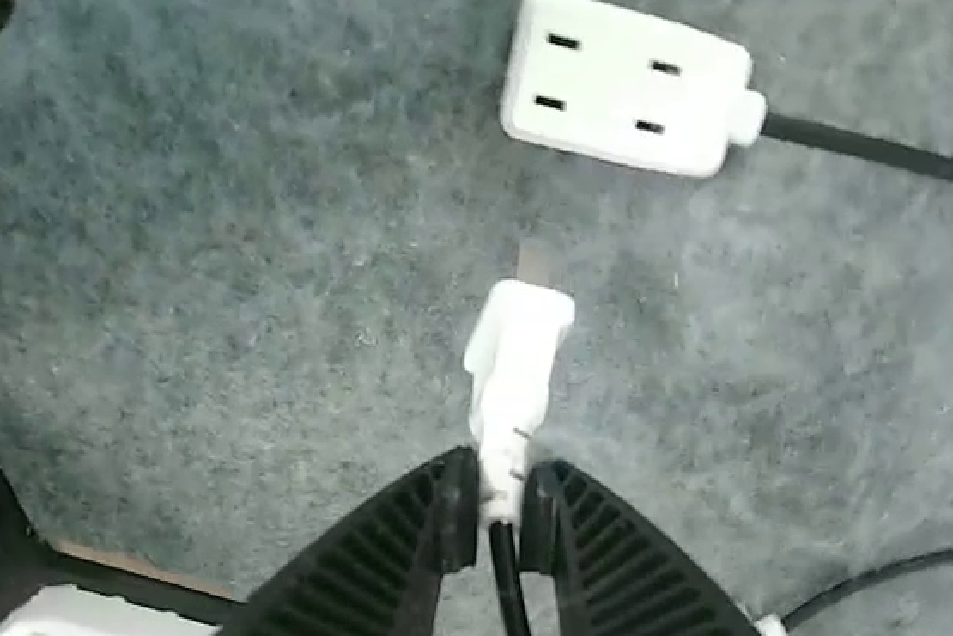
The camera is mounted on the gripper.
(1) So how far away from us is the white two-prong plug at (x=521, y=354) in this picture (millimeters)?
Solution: ~141 mm.
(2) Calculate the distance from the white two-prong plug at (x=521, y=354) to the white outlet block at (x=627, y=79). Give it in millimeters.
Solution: ~64 mm.
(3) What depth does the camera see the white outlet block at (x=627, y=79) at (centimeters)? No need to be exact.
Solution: ~16 cm.
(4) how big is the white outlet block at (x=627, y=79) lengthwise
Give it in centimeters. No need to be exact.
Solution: ~6 cm.
